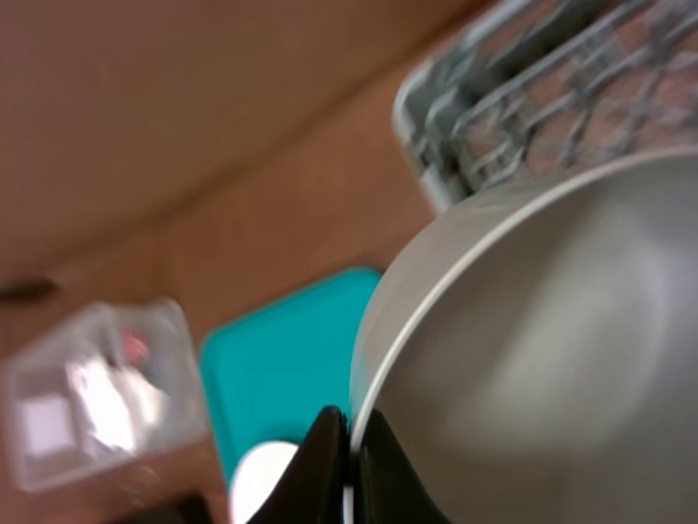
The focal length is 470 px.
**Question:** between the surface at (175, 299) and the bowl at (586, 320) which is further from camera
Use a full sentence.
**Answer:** As for the surface at (175, 299) and the bowl at (586, 320), the farther away is the surface at (175, 299).

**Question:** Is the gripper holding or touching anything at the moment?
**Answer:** Yes, its dark fingertips are at the rim of a large grey, rounded container that looks like a bowl.

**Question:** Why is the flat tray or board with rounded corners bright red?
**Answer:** It isn't red; the flat item with rounded corners is teal.

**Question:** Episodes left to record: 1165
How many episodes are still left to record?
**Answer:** There are 1165 episodes left to record.

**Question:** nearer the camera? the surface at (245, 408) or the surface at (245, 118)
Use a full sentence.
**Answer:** Comparing the surface at (245, 408) and the surface at (245, 118), the smaller distance from the camera belongs to the surface at (245, 118).

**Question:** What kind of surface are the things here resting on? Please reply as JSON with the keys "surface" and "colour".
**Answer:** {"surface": "tabletop or counter", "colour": "brown"}

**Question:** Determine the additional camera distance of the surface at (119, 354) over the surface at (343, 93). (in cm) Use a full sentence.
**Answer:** Subtracting the depth of the surface at (343, 93) from that of the surface at (119, 354) gives 12.7 cm.

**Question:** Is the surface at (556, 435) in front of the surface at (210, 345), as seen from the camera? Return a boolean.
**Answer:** true

